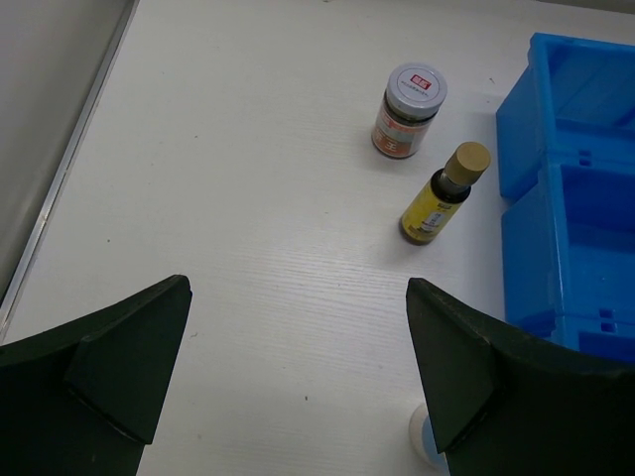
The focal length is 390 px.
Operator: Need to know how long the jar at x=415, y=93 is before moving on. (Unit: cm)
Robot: roughly 10.5 cm
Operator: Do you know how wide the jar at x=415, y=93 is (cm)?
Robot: roughly 5.9 cm
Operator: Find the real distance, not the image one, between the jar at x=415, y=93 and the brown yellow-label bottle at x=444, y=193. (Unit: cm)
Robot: roughly 12.0 cm
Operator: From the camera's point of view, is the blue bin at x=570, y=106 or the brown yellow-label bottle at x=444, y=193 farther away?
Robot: the blue bin
